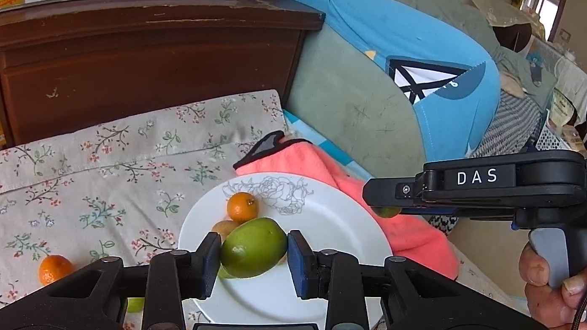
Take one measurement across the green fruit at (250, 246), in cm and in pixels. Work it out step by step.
Actual size ≈ 2.4 cm
Edge pixels: (238, 227), (267, 270)
Size in the image = √((267 − 238)² + (270 − 227)²) = 52 px
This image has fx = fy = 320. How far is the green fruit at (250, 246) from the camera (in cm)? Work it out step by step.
Depth = focal length × actual size ÷ size in the image = 320 × 2.4 ÷ 52 = 14.8 cm
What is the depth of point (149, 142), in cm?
37.0
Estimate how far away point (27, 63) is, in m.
0.263
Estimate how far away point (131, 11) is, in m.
0.290
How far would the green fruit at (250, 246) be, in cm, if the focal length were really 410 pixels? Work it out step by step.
Depth = focal length × actual size ÷ size in the image = 410 × 2.4 ÷ 52 = 18.9 cm
